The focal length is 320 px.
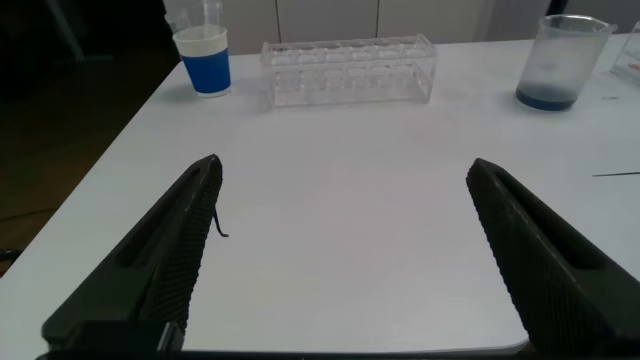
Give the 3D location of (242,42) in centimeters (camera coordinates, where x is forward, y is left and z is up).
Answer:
(128.9, 28.8, 54.5)

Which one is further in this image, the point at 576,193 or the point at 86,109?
the point at 86,109

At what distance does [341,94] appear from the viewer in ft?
1.55

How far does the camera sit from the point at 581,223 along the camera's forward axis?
28.6cm

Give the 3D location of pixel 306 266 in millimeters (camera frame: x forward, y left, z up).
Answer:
(266, 7, -72)

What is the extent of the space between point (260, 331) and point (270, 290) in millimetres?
32

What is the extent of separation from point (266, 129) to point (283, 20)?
1.01 meters

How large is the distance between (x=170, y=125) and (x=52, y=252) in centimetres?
21.9

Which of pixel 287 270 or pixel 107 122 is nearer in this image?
pixel 287 270

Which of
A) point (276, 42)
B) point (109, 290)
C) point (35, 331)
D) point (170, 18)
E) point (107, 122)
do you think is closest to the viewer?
point (109, 290)

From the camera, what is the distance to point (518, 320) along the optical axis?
0.23 meters

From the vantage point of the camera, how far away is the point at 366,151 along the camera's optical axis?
0.38 m

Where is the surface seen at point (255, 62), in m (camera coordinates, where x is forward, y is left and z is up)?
(0.618, 0.113, 0.223)

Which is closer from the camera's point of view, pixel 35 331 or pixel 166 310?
pixel 166 310

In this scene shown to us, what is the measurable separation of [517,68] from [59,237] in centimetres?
68.0

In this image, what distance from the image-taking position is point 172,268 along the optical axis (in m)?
0.08

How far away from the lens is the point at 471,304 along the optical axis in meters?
0.23

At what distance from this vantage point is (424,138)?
1.311ft

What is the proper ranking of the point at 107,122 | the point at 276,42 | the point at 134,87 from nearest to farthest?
1. the point at 276,42
2. the point at 107,122
3. the point at 134,87

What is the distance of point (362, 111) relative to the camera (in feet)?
1.50

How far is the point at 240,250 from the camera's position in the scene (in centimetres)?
28.1

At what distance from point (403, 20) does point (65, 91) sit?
2.50 m

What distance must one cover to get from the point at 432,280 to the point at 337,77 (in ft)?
1.02
